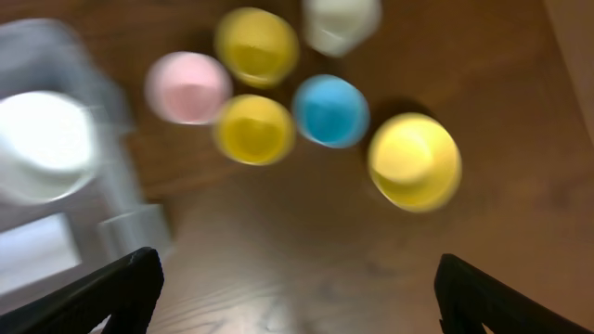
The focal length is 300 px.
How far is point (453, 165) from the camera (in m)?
0.407
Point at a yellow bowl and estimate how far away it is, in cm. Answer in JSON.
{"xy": [415, 161], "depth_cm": 43.3}
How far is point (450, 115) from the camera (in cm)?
44.1
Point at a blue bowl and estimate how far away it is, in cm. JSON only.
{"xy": [330, 110], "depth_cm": 36.0}
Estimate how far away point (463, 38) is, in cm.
44.4
